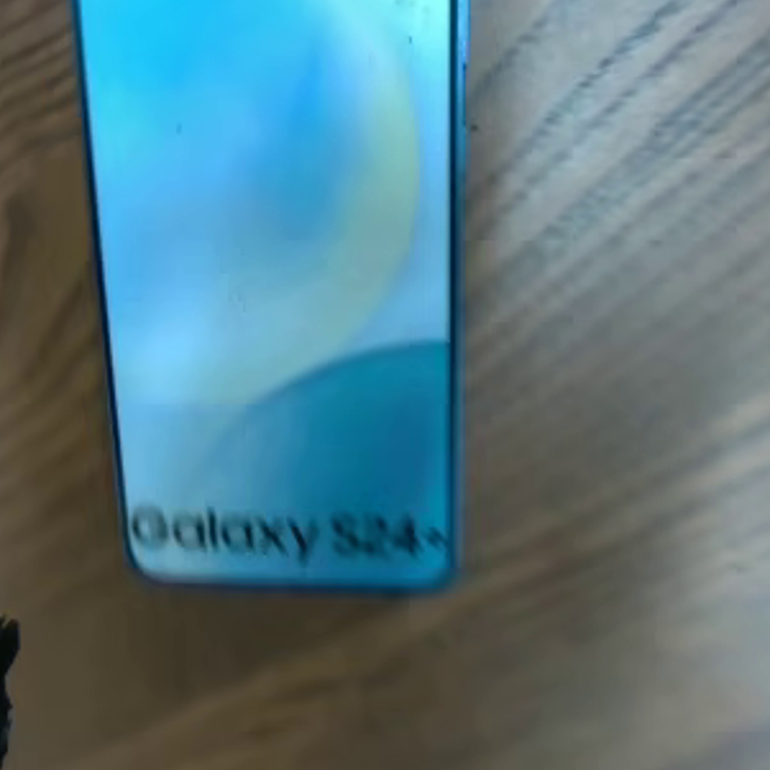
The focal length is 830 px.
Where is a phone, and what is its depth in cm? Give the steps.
Location: (272, 246)
Edges: (98, 253), (459, 253)
Span in the image = 459 − 98 = 361 px
Physical span ≈ 7.4 cm
Distance from the camera = focal length × physical span / span in the image = 830 × 7.4 / 361 = 17.0 cm
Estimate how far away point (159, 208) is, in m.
0.166
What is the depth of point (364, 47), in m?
0.156
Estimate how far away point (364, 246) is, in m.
0.165
